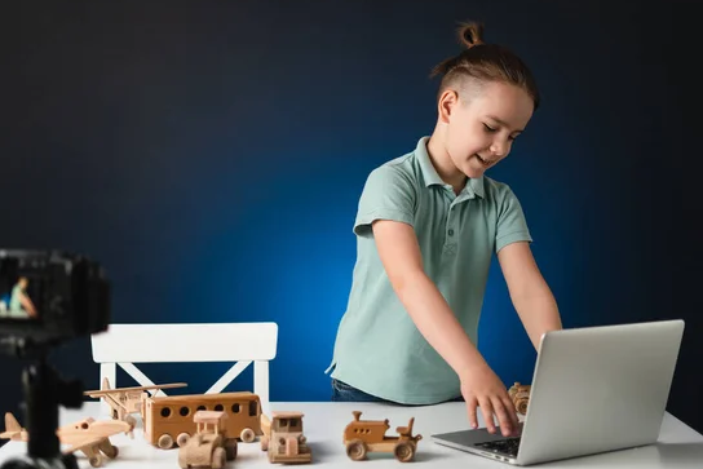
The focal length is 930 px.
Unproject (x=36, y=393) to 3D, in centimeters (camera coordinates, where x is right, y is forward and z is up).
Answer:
(-27, 79, -14)

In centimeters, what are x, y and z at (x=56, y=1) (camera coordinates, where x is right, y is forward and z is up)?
(-77, 241, 60)

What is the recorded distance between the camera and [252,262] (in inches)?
96.3

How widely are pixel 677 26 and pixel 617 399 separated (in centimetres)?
153

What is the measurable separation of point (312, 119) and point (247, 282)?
1.52ft

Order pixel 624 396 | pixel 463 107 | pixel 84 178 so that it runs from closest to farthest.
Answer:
pixel 624 396 → pixel 463 107 → pixel 84 178

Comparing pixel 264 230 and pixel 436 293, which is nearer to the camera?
pixel 436 293

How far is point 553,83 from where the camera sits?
246 cm

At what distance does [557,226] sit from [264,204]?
0.78 m

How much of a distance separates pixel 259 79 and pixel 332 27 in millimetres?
237

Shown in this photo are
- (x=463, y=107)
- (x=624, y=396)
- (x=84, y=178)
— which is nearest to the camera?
(x=624, y=396)

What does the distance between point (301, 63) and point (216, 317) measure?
0.71 meters

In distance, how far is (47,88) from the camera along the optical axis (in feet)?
7.93

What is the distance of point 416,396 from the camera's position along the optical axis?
1607 millimetres

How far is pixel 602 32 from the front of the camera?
2.46 meters

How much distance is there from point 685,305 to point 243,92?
130 centimetres

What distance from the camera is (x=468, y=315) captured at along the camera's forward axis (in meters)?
1.72

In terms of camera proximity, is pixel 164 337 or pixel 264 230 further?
pixel 264 230

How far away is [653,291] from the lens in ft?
8.10

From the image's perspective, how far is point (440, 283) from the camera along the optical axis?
169cm

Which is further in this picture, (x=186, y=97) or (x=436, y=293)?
(x=186, y=97)

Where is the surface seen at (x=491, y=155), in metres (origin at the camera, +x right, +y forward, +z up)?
(0.23, 1.55, 0.13)

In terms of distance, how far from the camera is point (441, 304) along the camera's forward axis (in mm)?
1402
